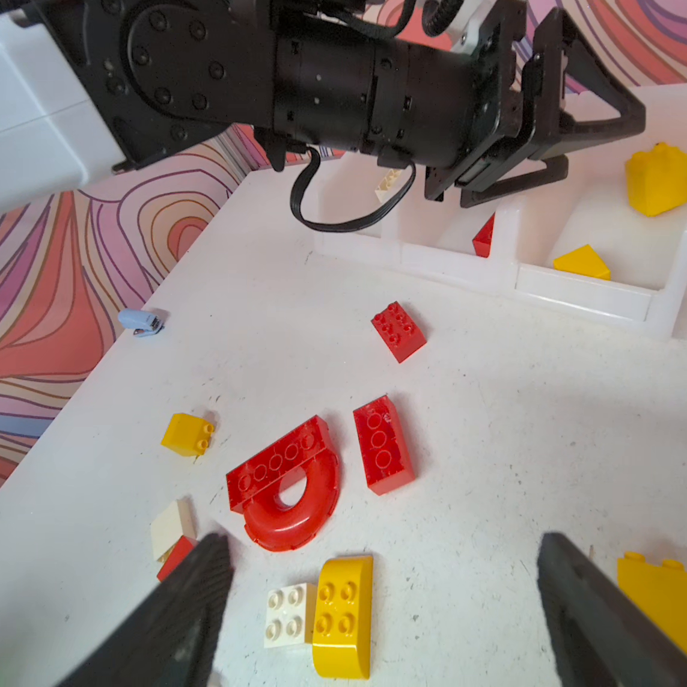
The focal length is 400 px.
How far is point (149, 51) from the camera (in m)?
0.163
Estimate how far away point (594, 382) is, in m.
0.294
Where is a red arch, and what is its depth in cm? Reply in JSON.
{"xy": [290, 496], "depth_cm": 34.9}
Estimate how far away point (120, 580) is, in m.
0.375
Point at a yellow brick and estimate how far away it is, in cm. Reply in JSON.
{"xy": [344, 615], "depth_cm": 25.7}
